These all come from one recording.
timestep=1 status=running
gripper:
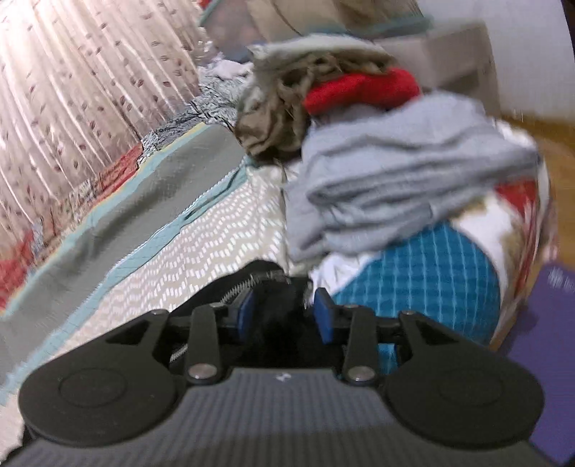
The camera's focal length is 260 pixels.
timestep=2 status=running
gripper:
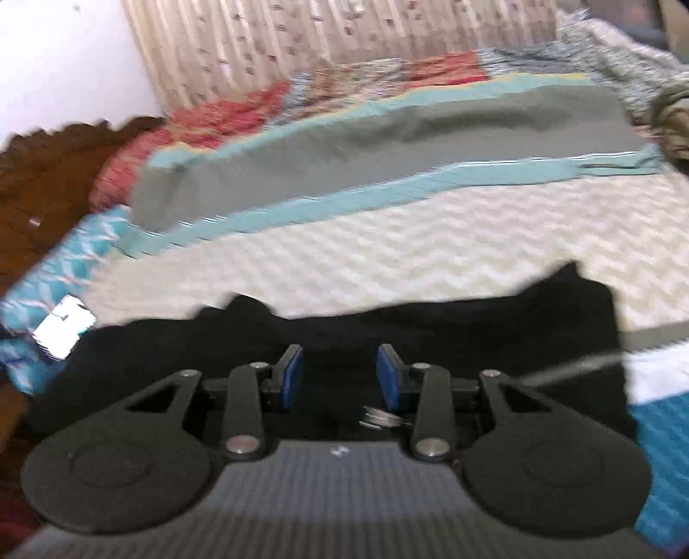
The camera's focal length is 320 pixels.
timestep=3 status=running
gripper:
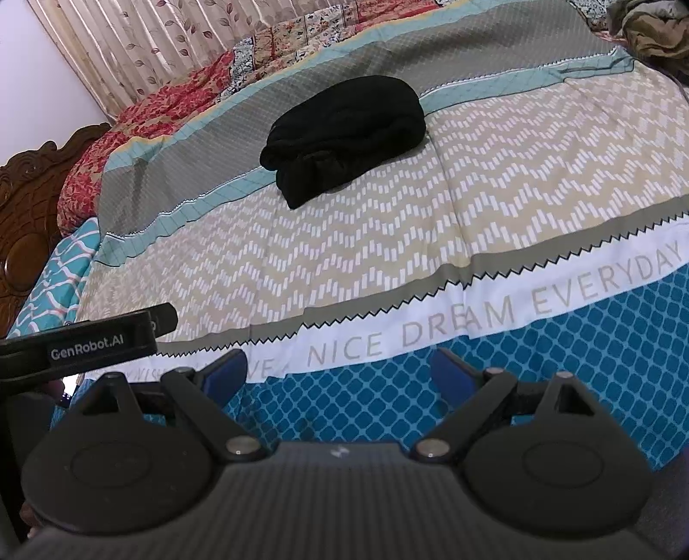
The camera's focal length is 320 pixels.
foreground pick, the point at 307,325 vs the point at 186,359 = the point at 307,325
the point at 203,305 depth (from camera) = 36.1 cm
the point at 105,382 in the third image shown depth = 7.3 cm
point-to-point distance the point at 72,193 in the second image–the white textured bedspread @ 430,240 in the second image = 124.3 cm
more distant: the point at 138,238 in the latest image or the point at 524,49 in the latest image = the point at 138,238 in the latest image
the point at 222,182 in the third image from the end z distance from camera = 46.7 cm
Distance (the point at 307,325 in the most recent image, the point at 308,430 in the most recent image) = 9.3 cm
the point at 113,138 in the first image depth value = 109.5 cm
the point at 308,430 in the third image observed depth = 20.7 cm
